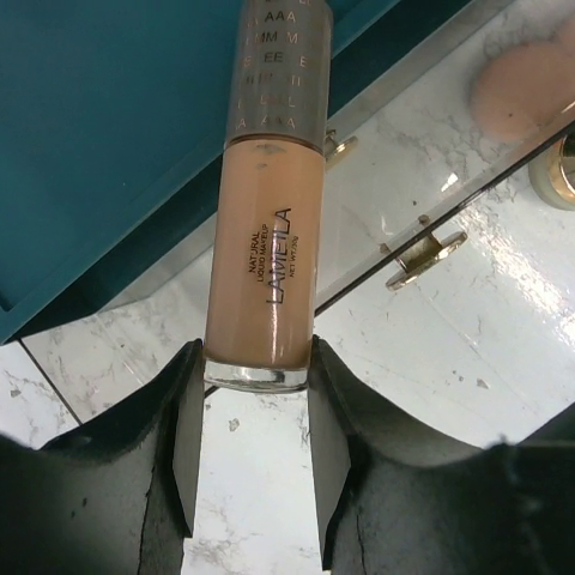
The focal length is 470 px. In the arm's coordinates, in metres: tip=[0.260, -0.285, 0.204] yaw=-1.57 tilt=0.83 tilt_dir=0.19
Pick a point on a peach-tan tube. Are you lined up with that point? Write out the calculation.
Peach-tan tube: at (271, 192)
Going straight down, the gripper lands at: (258, 348)
Offset right in the picture ≈ 0.007 m
Offset up in the picture ≈ 0.047 m
Picture right, in the arm's axes = (cos(yaw), sin(yaw)) = (cos(-1.57), sin(-1.57)) = (0.001, -1.000)
Picture up, in the arm's axes = (-sin(yaw), cos(yaw)) = (1.000, 0.001)
Move = offset right × picture right + offset up × picture up = 0.007 × (0.001, -1.000) + 0.047 × (1.000, 0.001) = (0.047, -0.007) m
Target = tip + move = (0.260, -0.285) + (0.047, -0.007) = (0.307, -0.292) m
Distance to move = √(0.047² + (-0.007)²) = 0.048 m
Lined up (within 0.02 m)? 0.048 ≥ 0.02, so no
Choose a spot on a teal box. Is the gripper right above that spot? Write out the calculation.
Teal box: at (49, 131)
Going straight down, the gripper lands at: (258, 348)
Offset right in the picture ≈ -0.091 m
Offset up in the picture ≈ 0.080 m
Picture right, in the arm's axes = (cos(yaw), sin(yaw)) = (cos(-1.57), sin(-1.57)) = (0.001, -1.000)
Picture up, in the arm's axes = (-sin(yaw), cos(yaw)) = (1.000, 0.001)
Move = offset right × picture right + offset up × picture up = -0.091 × (0.001, -1.000) + 0.080 × (1.000, 0.001) = (0.080, 0.091) m
Target = tip + move = (0.260, -0.285) + (0.080, 0.091) = (0.340, -0.194) m
Distance to move = √(0.080² + 0.091²) = 0.121 m
Lined up (within 0.02 m)? 0.121 ≥ 0.02, so no
